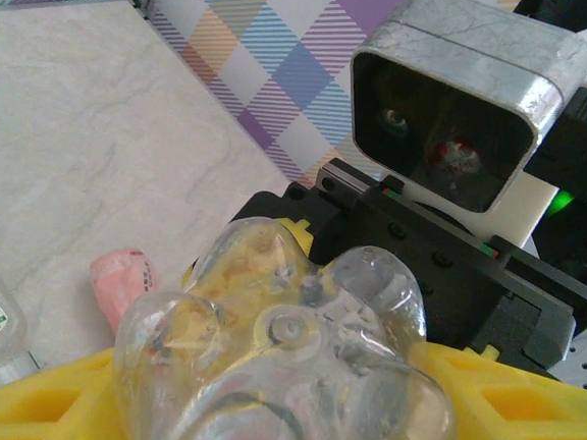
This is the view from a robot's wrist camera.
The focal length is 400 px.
Along the viewing direction, how far away is the spot at pixel x=511, y=14 (inches)? 3.2 inches
i need the depth for the spot at pixel x=247, y=310
Answer in inches. 2.9 inches
Is the spot at pixel x=484, y=322 nearer the camera than the spot at pixel x=525, y=22, or is it the reverse? The spot at pixel x=525, y=22
